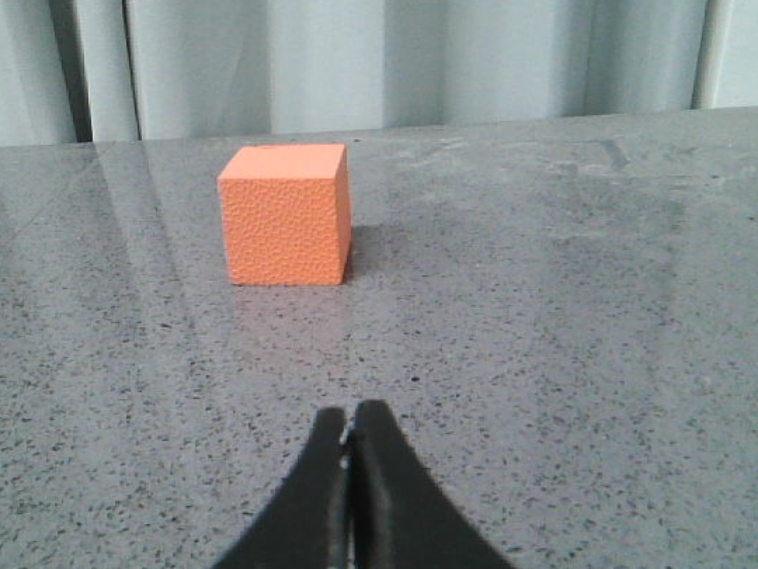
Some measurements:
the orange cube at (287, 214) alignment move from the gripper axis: 3.7 cm left, 2.6 cm down.
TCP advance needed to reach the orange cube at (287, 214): 23.8 cm.
